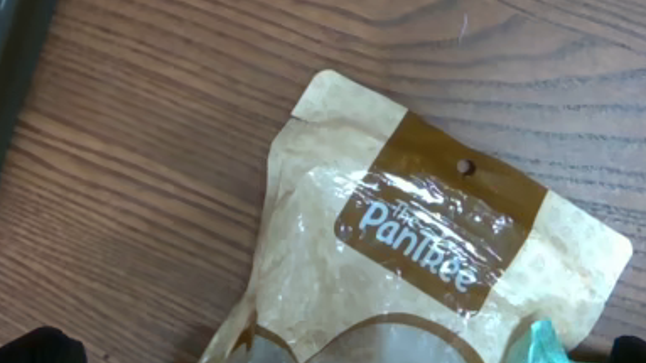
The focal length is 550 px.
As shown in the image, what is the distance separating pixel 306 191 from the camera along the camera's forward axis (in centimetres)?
22.2

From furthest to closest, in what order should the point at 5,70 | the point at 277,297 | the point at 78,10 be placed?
the point at 78,10 > the point at 5,70 > the point at 277,297

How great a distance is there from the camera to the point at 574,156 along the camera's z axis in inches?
9.15

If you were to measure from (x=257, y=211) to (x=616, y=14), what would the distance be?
18.1cm

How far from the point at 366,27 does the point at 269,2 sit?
48mm

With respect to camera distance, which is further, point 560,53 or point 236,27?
point 236,27

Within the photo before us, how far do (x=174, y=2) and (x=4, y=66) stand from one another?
0.266 feet

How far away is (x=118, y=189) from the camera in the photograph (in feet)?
0.882

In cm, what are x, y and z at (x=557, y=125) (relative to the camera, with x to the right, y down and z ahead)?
(10.2, -2.4, 23.4)

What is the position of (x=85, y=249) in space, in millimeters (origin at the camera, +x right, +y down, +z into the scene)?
(-116, 33, 272)

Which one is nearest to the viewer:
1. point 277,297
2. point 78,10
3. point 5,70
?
point 277,297

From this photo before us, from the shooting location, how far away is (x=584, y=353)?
232 millimetres

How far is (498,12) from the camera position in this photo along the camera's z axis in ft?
0.779

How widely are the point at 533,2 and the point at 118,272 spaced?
0.230 metres

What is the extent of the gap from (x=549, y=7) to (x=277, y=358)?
186 mm

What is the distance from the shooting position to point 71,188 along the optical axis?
273 mm

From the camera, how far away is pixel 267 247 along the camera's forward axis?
0.222 metres

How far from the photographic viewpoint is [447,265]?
22.2 centimetres

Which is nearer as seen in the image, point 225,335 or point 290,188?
point 290,188

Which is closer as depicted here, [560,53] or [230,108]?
[560,53]

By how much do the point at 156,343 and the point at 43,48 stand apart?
0.515ft

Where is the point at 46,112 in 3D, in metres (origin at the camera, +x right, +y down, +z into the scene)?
(-0.138, -0.035, 0.275)

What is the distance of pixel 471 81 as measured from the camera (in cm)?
24.0
